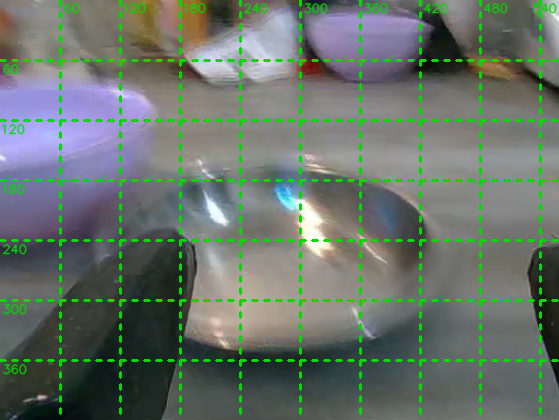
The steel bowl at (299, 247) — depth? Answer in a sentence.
Looking through the camera, the steel bowl at (299, 247) is about 27.1 centimetres away.
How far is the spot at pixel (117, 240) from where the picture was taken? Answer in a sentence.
Along the camera's viewing axis, the spot at pixel (117, 240) is 24.6 centimetres out.
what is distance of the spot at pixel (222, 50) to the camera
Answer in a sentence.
The range from the camera to the spot at pixel (222, 50) is 61.8 centimetres.
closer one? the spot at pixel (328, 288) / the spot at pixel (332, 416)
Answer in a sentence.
In the depth comparison of the spot at pixel (328, 288) and the spot at pixel (332, 416), the closer one is the spot at pixel (332, 416).
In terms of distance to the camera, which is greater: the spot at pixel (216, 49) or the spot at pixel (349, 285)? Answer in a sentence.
Depth comparison of the spot at pixel (216, 49) and the spot at pixel (349, 285): the farther is the spot at pixel (216, 49).
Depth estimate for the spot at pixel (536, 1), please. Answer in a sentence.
The scene depth at the spot at pixel (536, 1) is 54.6 centimetres.
